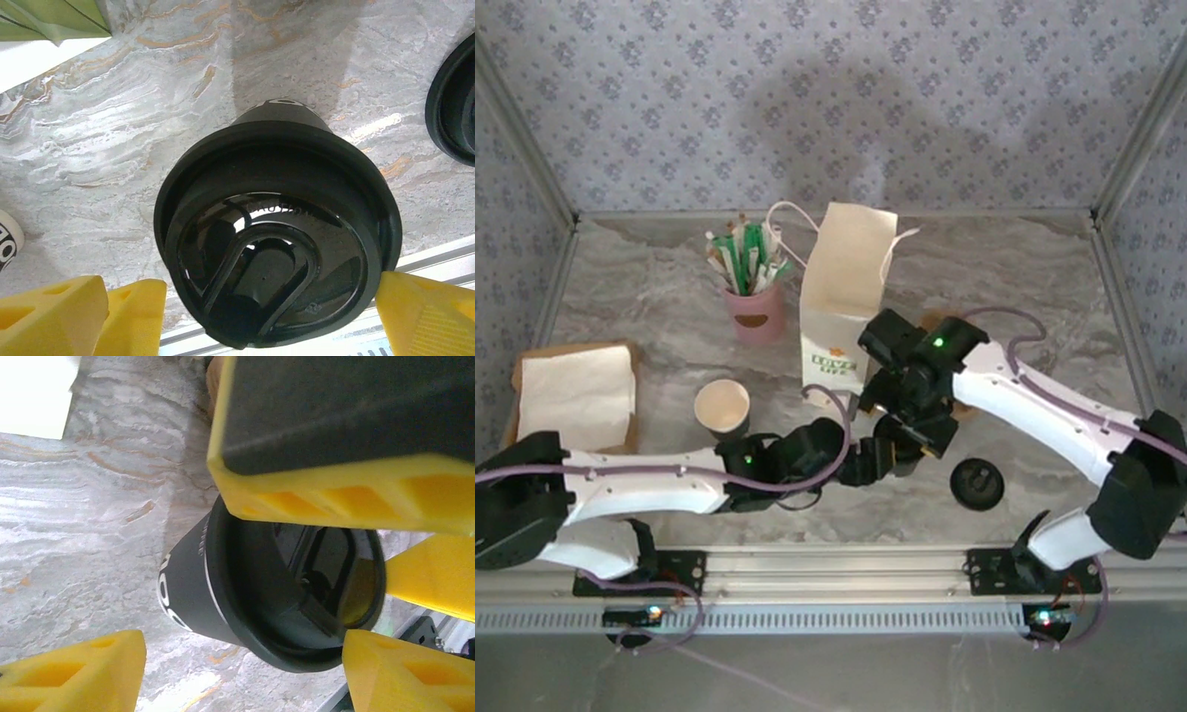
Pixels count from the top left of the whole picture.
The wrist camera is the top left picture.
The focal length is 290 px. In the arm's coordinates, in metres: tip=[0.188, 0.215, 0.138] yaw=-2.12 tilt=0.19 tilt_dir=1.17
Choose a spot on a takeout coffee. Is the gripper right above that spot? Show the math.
Takeout coffee: pixel (276, 141)
Where the gripper would land: (244, 278)
Offset right in the picture: about 0.009 m
Offset up in the picture: about 0.043 m
Picture right, in the arm's axes = (cos(yaw), sin(yaw)) = (cos(-2.12), sin(-2.12)) = (-0.522, -0.853)
Picture up, in the arm's axes = (-sin(yaw), cos(yaw)) = (0.853, -0.522)
Move = offset right * picture right + offset up * picture up = 0.009 * (-0.522, -0.853) + 0.043 * (0.853, -0.522) = (0.032, -0.030) m
Goal = tip + move = (0.188, 0.215) + (0.032, -0.030) = (0.220, 0.185) m
Length of the move = sqrt(0.032^2 + (-0.030)^2) = 0.044 m
Lined up (within 0.02 m)? 0.044 >= 0.02, so no
